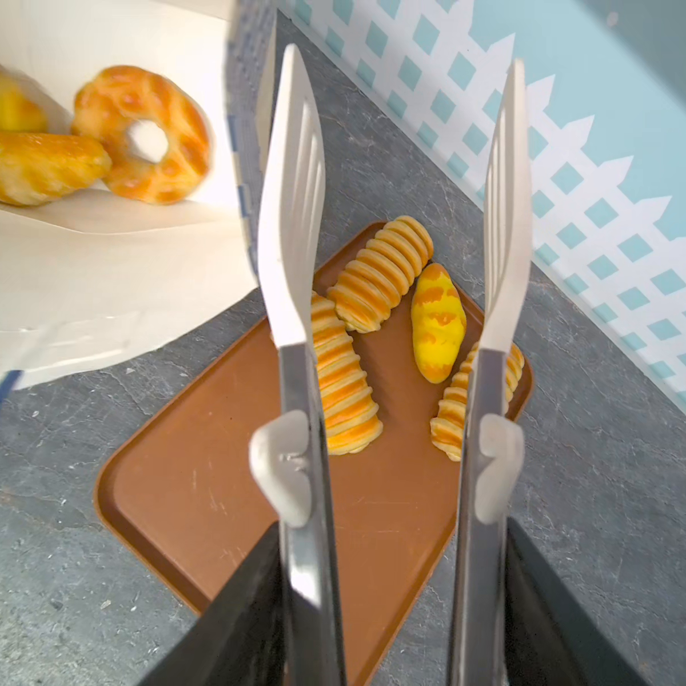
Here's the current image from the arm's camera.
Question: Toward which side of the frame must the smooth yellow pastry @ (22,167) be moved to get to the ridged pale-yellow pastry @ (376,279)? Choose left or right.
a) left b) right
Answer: b

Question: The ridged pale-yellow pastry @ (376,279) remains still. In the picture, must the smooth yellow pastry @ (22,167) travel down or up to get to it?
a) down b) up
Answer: a

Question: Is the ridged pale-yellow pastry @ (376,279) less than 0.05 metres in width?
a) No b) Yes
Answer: a

